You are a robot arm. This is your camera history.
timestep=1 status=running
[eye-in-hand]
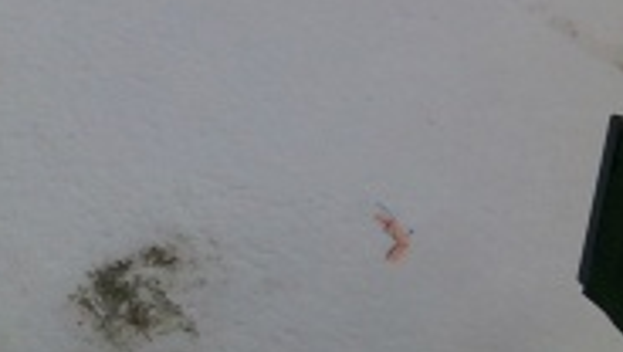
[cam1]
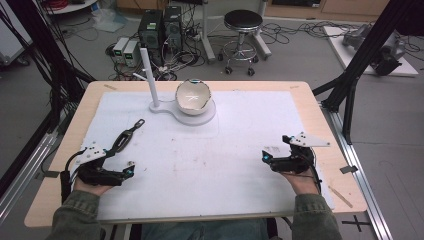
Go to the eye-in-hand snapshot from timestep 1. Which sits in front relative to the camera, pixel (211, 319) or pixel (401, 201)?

pixel (211, 319)

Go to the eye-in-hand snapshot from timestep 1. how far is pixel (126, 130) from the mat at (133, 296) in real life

3.9 centimeters

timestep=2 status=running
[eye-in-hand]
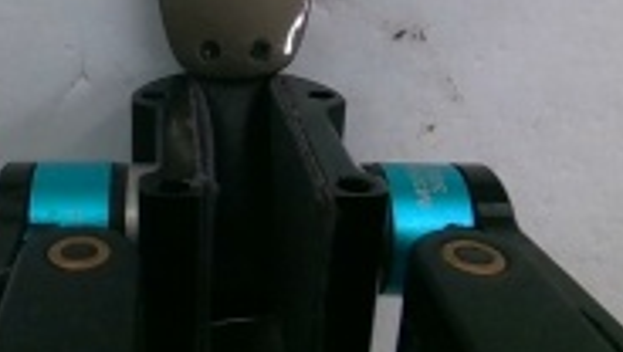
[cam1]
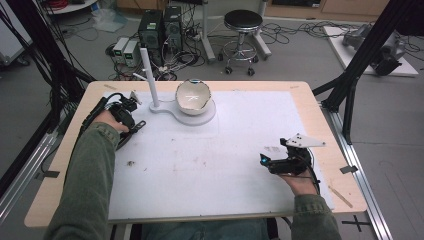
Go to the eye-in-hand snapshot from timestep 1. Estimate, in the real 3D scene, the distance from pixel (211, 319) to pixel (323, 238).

3.0 centimeters

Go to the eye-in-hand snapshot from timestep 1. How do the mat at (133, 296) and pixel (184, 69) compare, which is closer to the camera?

the mat at (133, 296)

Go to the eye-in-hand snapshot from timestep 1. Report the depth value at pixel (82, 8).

17.7 centimeters

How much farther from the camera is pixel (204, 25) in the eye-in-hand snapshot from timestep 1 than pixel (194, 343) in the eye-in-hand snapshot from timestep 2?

10.4 centimeters

